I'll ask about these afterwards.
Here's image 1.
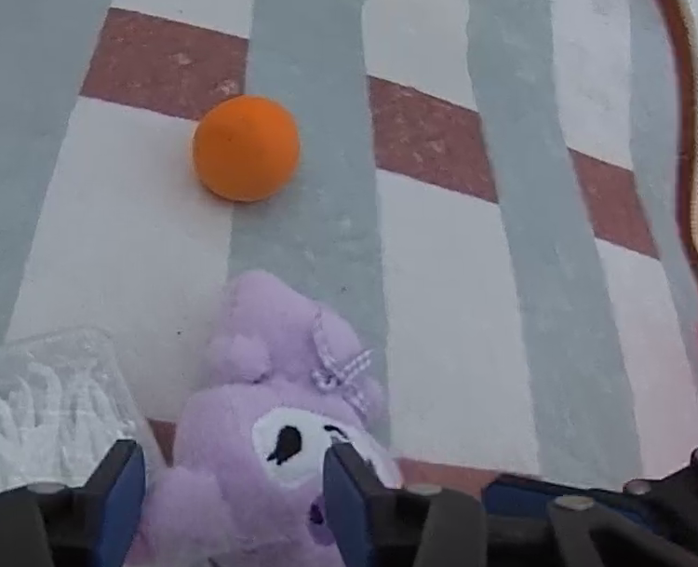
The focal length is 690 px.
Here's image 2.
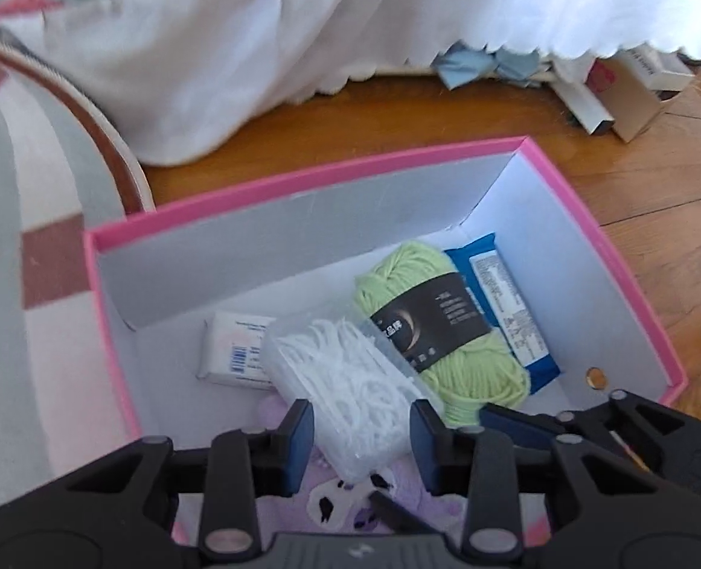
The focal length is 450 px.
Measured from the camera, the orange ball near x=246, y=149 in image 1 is 24.9 centimetres away.
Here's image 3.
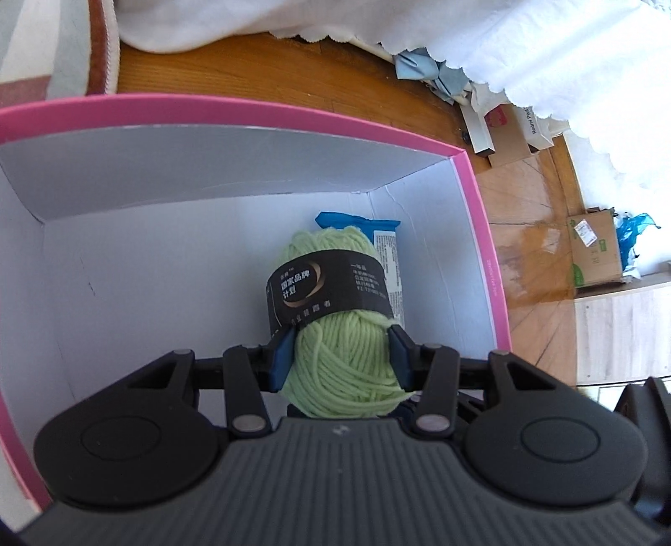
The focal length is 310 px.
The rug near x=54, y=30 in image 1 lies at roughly 28.3 centimetres from the camera.
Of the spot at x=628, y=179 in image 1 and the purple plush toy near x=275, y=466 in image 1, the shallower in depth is the purple plush toy near x=275, y=466 in image 1.
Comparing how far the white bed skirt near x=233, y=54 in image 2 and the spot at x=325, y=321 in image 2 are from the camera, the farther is the white bed skirt near x=233, y=54 in image 2.
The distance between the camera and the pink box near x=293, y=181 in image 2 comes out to 22.1 centimetres.
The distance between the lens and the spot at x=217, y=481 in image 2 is 7.6 centimetres.
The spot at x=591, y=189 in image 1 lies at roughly 38.5 centimetres from the camera.
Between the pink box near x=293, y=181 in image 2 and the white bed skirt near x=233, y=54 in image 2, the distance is 14.1 centimetres.
